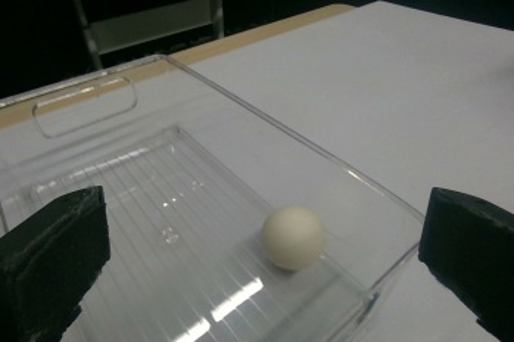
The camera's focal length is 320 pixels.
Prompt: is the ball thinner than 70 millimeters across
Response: Yes

